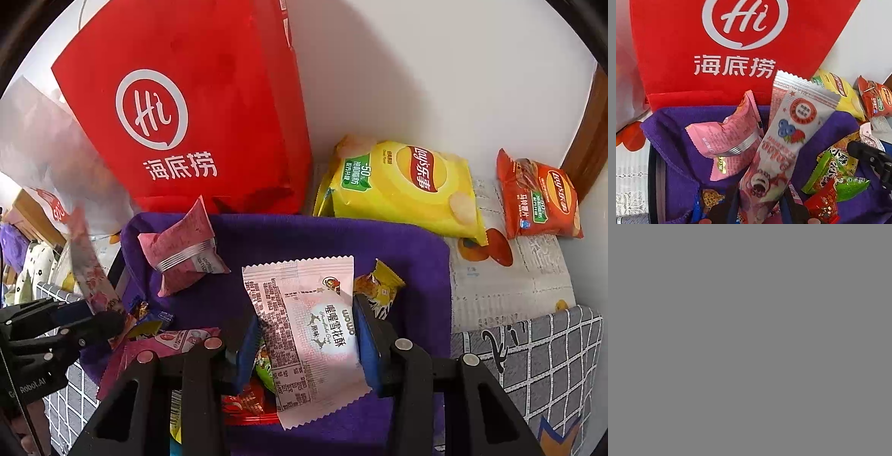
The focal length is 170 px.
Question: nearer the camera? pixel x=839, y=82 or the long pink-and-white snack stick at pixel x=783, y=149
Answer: the long pink-and-white snack stick at pixel x=783, y=149

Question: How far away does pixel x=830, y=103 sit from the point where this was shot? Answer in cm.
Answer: ~6.7 cm

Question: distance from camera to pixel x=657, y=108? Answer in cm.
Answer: ~20.5 cm

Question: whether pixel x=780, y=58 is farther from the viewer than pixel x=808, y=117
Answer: yes

